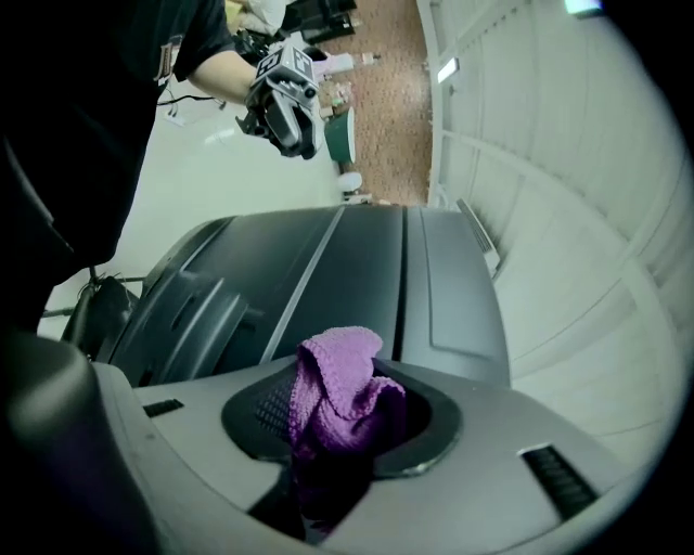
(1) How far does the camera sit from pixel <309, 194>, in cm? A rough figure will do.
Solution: I'd estimate 293 cm.
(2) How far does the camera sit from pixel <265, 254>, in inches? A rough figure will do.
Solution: Roughly 10 in from the viewpoint.
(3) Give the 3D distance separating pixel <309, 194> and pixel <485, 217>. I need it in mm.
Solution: About 3005 mm apart.
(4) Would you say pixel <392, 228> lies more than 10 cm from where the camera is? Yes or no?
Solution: yes
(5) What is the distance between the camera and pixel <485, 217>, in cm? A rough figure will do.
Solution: Estimated at 190 cm.
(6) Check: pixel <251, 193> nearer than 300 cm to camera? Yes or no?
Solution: yes
